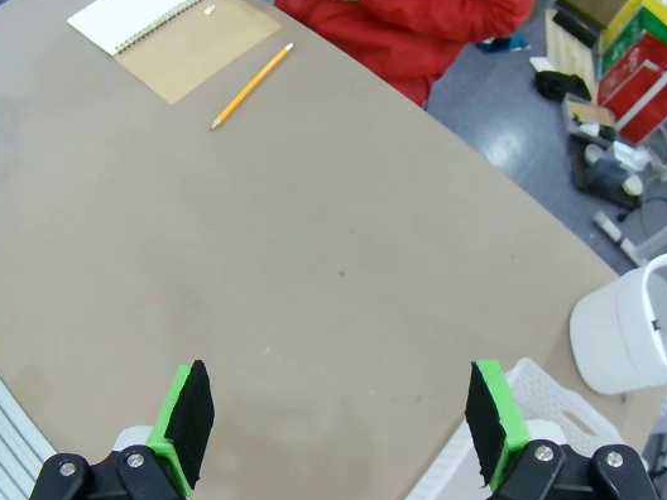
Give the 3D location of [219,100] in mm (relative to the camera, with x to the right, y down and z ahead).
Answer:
(-145, -188, 547)

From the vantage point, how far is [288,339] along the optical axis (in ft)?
1.482

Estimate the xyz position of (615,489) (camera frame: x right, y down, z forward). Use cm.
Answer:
(5.9, 5.1, 7.4)

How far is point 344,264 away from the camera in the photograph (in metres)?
0.490

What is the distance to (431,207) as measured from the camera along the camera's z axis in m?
0.534

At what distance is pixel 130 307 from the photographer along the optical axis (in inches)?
17.25

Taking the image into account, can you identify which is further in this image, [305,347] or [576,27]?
[576,27]

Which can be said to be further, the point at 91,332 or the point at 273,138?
the point at 273,138

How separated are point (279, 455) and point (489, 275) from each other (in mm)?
305

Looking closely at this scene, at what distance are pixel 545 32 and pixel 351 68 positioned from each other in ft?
7.014

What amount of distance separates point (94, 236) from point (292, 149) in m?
0.251

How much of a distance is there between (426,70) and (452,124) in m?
1.036

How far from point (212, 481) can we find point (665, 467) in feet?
5.822

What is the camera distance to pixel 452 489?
0.411 meters

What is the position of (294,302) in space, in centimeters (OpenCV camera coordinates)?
(-4.0, 5.4, 46.7)

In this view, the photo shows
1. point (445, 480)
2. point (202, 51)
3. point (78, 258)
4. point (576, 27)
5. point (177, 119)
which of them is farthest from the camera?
point (576, 27)

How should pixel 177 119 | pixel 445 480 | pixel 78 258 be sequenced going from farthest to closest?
pixel 177 119 → pixel 78 258 → pixel 445 480

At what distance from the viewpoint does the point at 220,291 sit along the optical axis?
18.09 inches

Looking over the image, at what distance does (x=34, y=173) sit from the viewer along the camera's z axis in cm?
47.3

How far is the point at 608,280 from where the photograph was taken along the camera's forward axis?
537mm

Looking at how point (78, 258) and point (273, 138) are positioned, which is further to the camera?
point (273, 138)

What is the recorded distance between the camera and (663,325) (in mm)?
461

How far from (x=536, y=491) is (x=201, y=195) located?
47.2 cm
